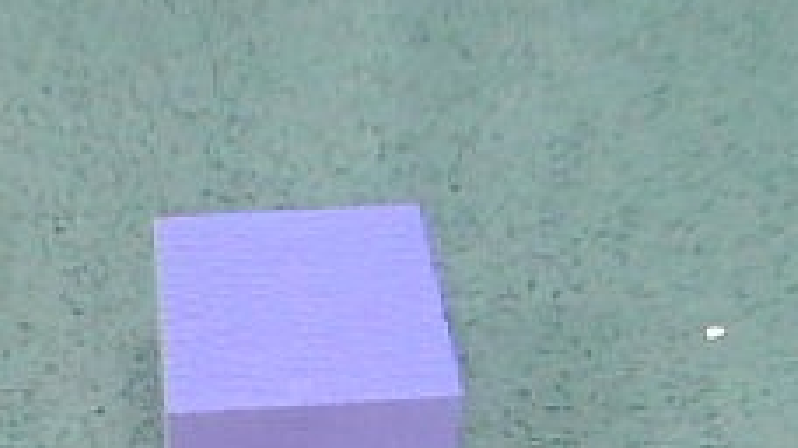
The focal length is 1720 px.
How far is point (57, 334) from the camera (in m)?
0.44
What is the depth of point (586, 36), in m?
0.53
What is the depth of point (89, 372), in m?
0.43
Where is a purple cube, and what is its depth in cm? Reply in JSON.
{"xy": [313, 379], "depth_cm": 34.7}
